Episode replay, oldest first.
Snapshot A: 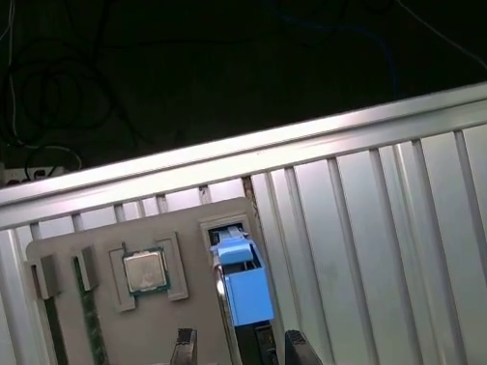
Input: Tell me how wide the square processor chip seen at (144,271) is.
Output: 3.6 centimeters.
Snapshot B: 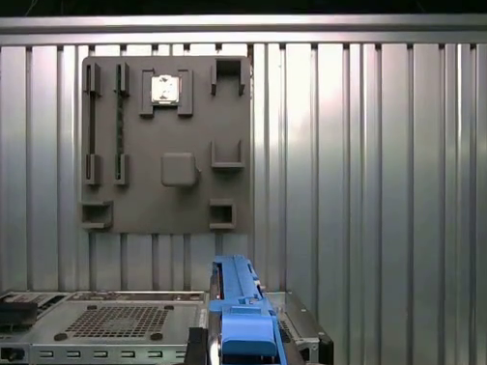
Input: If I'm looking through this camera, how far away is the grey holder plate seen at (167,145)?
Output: 46.9 centimeters.
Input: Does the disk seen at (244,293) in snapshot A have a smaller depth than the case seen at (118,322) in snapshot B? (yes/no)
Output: Yes.
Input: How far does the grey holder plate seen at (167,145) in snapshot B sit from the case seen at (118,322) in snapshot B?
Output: 21.6 centimeters.
